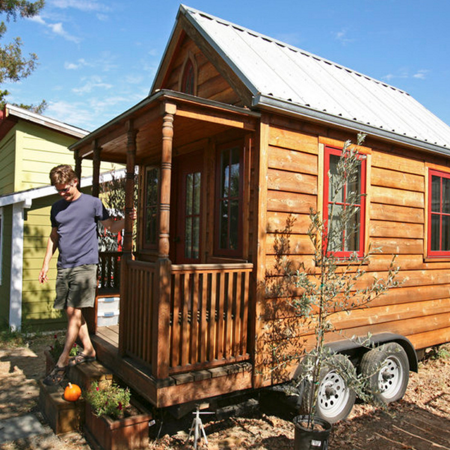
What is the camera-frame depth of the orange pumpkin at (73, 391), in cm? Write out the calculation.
Edge pixels: (70, 382), (70, 401)
Actual span parallel to the image plane ≈ 18.2 cm
Apparent span = 401 - 382 = 19 px
Focal length ≈ 420 px
Depth = focal length · actual span / apparent span = 420 · 18.2 / 19 = 402.3 cm
